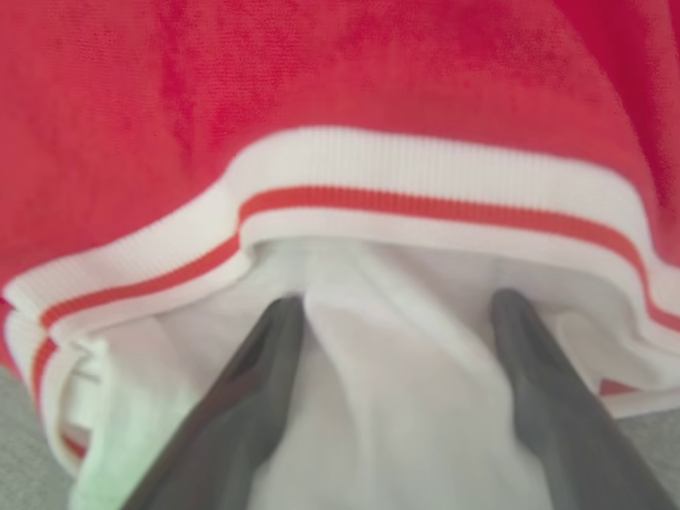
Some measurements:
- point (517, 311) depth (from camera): 9 cm.
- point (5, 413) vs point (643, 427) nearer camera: Point (643, 427).
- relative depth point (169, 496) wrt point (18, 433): -9 cm.
